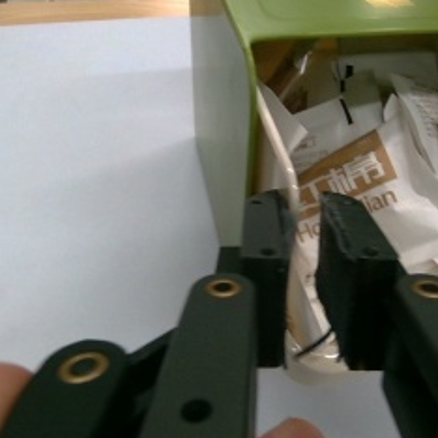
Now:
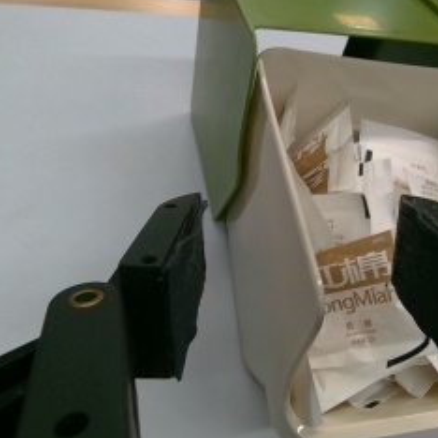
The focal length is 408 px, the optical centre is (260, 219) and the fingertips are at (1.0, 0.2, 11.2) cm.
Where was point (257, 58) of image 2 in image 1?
[254, 84]
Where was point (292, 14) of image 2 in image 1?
[307, 10]
